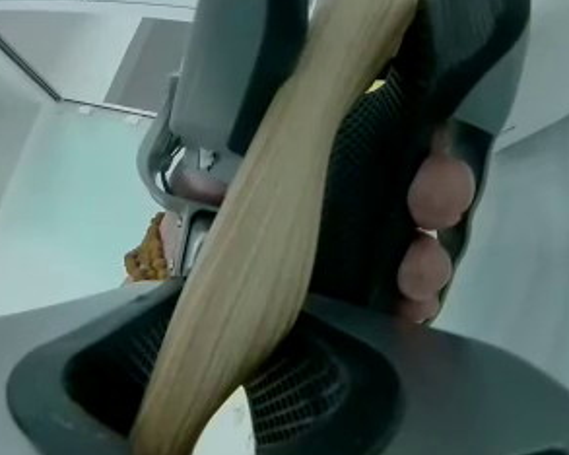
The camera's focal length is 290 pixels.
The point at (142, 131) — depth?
approx. 4.8 ft
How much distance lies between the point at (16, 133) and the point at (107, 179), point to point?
approx. 3.2 ft
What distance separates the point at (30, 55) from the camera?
approx. 3.2 ft
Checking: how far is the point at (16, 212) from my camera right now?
approx. 4.4 ft
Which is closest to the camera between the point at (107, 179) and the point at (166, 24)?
the point at (107, 179)
